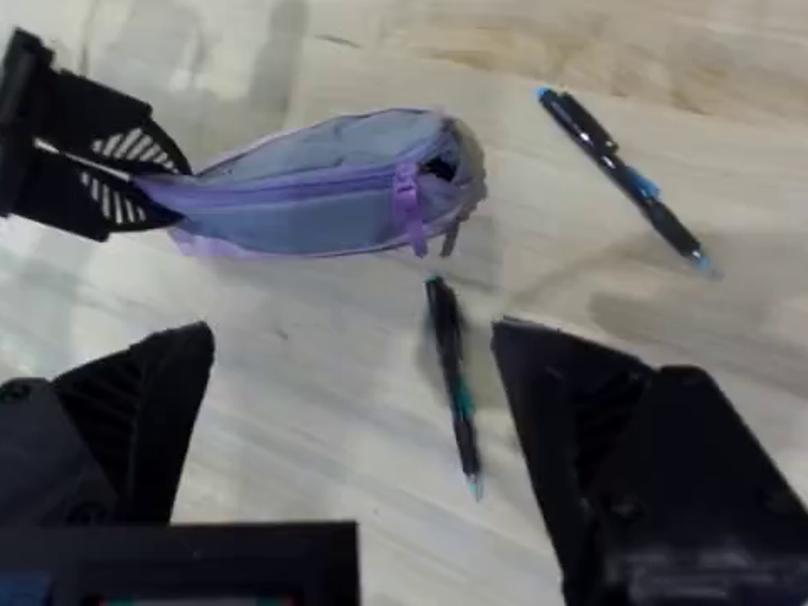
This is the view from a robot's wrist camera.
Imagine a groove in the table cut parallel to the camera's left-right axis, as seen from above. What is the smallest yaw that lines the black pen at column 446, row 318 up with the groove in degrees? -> 82
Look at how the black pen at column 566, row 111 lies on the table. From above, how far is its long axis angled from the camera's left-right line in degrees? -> 51
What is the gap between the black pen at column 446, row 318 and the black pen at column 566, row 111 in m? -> 0.115
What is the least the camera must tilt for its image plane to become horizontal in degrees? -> 15
